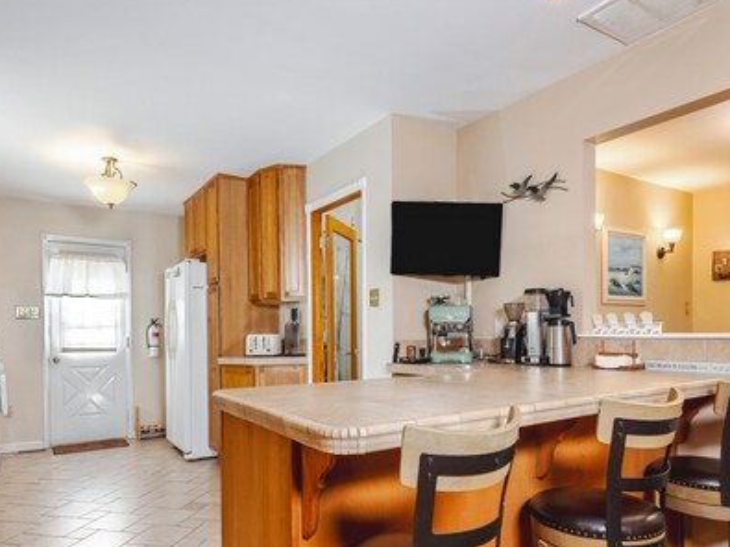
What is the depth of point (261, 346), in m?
4.906
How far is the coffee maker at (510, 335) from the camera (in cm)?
307.8
